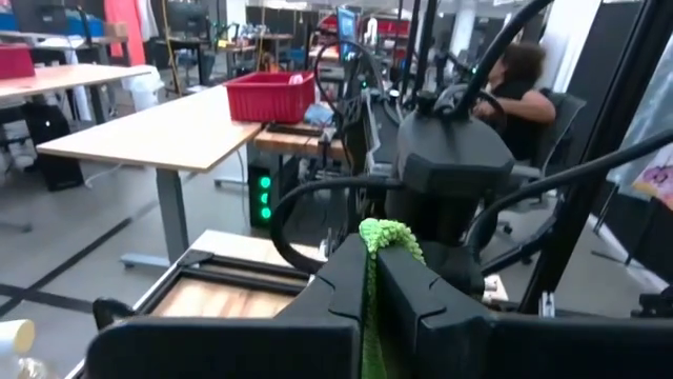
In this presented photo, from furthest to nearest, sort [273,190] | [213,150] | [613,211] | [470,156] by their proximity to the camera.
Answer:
1. [613,211]
2. [273,190]
3. [213,150]
4. [470,156]

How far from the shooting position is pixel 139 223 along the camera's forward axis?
103.11 inches

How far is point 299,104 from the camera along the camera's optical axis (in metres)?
2.055

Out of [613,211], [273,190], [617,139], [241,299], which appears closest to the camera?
[617,139]

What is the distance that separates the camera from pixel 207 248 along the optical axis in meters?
0.851

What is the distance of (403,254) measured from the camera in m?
0.088

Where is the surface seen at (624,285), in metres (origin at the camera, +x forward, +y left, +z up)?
(2.247, -1.903, -0.624)

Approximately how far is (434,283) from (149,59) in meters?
6.379

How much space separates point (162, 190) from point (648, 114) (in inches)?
139.10

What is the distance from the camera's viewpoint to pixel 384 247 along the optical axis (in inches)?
3.63

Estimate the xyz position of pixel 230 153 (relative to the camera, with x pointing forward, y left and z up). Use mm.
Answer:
(1614, 513, 185)

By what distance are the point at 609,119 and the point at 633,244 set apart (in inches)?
107.87

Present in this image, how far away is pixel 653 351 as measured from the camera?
3.6cm

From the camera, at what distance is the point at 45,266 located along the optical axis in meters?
2.097

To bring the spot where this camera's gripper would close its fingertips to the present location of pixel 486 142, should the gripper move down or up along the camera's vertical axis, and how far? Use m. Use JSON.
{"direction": "up", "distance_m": 0.048}

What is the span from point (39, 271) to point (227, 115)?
148.4cm

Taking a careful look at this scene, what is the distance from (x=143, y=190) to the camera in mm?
3116

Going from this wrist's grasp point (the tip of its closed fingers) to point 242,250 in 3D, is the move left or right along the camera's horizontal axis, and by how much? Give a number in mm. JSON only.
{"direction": "left", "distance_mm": 254}

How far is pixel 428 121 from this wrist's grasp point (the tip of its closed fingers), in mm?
126

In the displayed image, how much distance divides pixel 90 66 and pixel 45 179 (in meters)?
1.356

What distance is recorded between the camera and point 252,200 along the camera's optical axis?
245.4cm

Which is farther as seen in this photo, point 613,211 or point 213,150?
point 613,211

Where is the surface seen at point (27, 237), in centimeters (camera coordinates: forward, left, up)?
(235.6, 217.7, -31.5)

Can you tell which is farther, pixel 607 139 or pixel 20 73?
pixel 20 73

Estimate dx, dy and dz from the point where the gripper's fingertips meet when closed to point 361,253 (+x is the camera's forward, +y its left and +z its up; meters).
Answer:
(-0.021, 0.004, 0.003)

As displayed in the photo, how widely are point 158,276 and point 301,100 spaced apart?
138.9 cm
